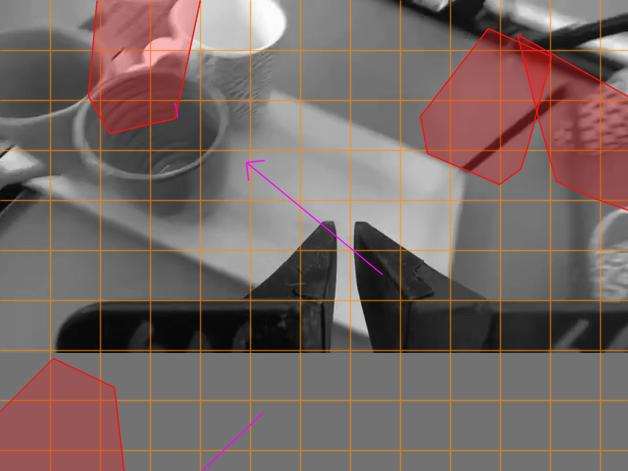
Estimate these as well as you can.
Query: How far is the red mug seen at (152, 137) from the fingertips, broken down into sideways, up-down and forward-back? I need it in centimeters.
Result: 13.3 to the left, 0.4 up and 13.6 forward
